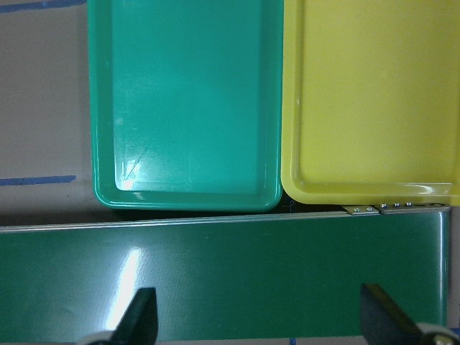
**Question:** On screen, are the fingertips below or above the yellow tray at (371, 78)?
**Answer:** Below.

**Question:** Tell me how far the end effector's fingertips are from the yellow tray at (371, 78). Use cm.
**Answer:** 37 cm.

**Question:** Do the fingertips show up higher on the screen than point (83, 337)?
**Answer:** Yes.

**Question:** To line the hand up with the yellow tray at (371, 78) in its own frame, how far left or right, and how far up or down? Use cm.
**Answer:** Right 17 cm, up 15 cm.

